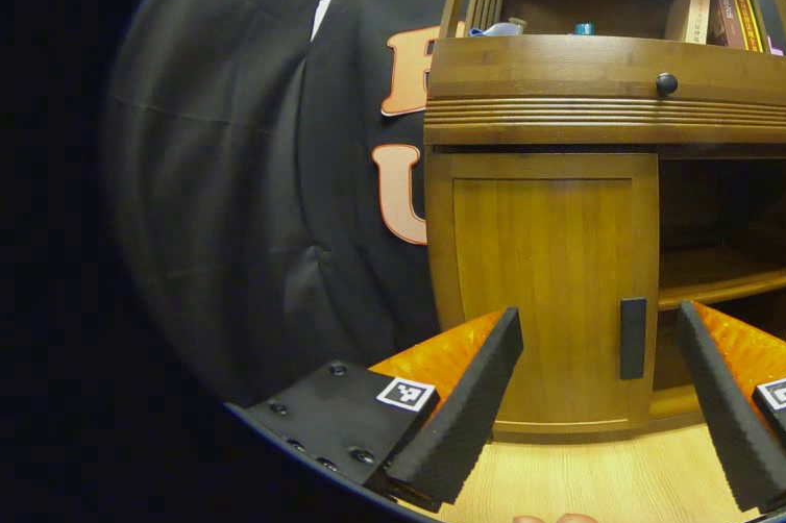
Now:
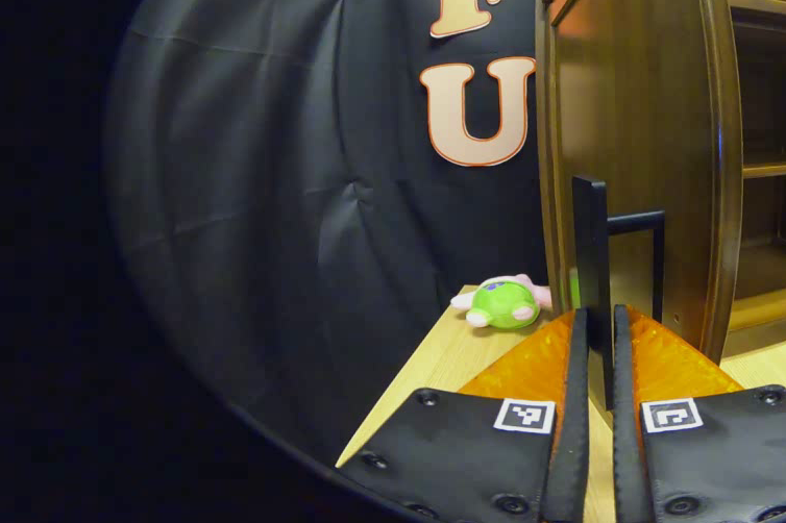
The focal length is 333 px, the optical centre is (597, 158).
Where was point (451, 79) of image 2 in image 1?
[399, 160]
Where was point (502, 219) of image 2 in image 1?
hidden
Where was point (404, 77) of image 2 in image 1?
[360, 149]
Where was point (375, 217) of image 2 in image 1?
[335, 277]
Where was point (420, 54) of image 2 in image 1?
[373, 130]
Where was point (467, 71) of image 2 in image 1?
[413, 154]
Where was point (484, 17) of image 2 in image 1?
[431, 94]
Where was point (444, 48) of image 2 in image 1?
[394, 127]
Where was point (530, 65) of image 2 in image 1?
hidden
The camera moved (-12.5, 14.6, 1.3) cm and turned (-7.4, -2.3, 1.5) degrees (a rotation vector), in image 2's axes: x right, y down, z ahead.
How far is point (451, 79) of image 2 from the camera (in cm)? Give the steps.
In image 1: (399, 160)
Lens distortion: too large to triangulate
Depth: about 82.8 cm
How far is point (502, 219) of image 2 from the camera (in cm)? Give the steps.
In image 1: hidden, so can't triangulate
Depth: about 89.2 cm
